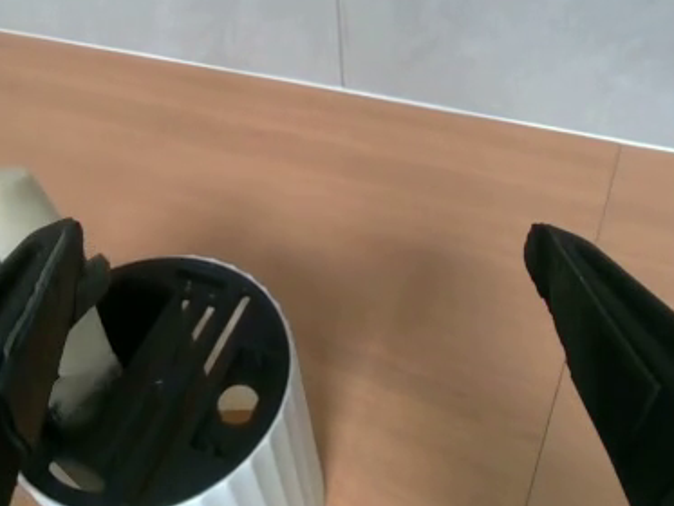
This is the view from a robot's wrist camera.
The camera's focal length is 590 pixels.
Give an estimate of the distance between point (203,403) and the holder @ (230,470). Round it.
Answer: 0.04 m
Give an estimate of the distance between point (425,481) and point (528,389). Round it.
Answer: 0.11 m
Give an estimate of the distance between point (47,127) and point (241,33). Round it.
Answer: 0.32 m
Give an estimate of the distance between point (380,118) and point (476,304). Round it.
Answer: 0.28 m
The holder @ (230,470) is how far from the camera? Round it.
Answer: 0.26 m
